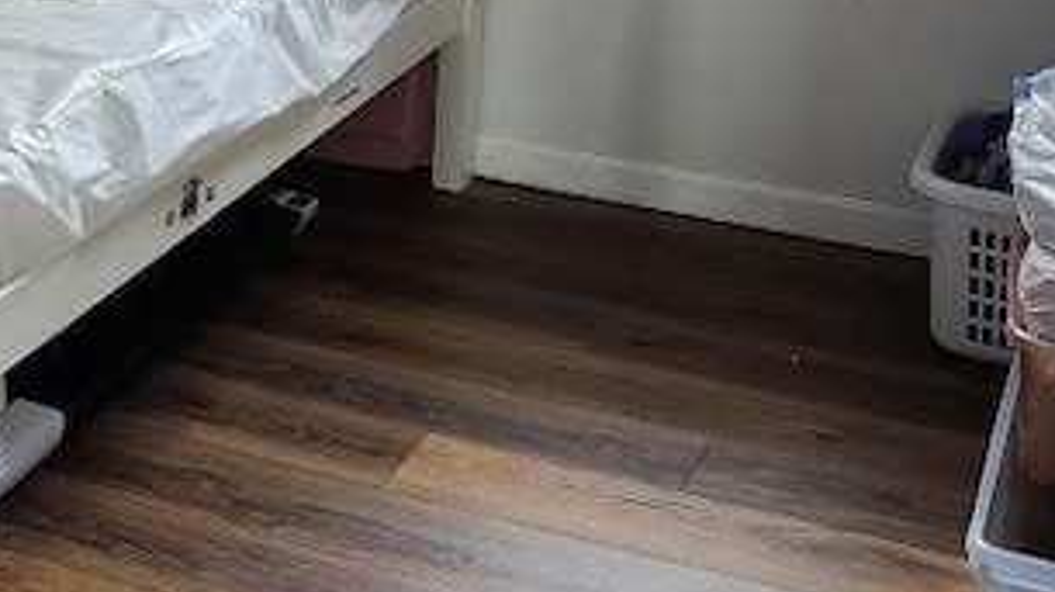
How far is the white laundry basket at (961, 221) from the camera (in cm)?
279.4
